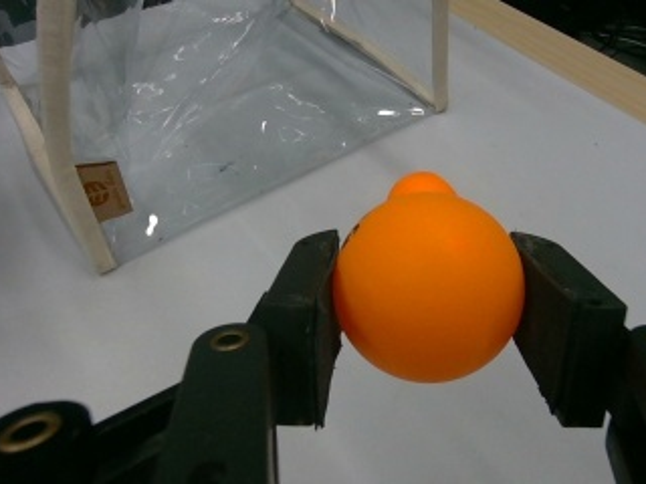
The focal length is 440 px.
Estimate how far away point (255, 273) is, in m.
0.24
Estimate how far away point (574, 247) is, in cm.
25.4
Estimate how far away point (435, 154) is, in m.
0.30
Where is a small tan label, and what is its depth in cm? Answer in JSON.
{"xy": [99, 176], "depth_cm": 21.4}
